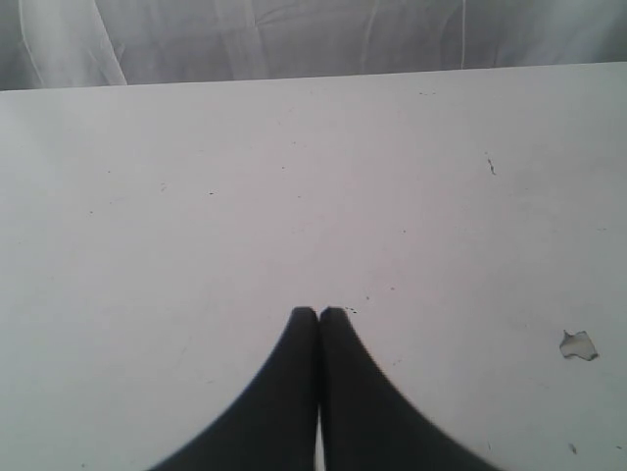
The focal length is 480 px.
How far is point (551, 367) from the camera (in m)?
0.29
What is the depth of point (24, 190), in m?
0.51
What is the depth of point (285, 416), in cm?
7.2
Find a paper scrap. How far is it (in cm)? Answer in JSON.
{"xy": [579, 343], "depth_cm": 30.0}
